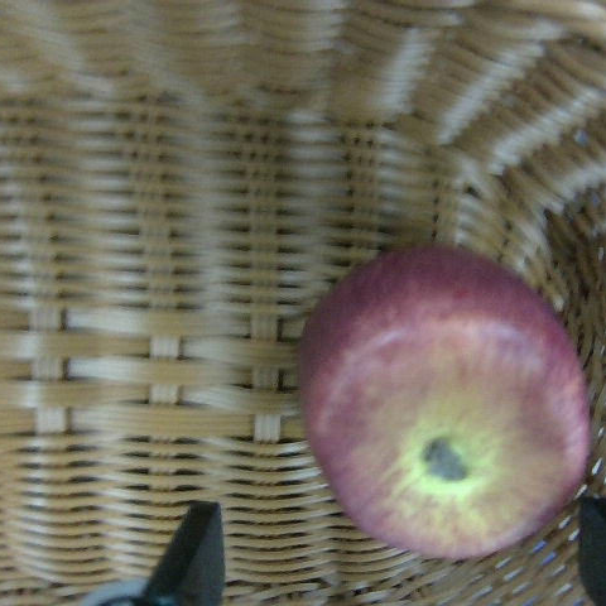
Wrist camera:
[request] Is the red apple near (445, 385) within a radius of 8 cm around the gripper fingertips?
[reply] yes
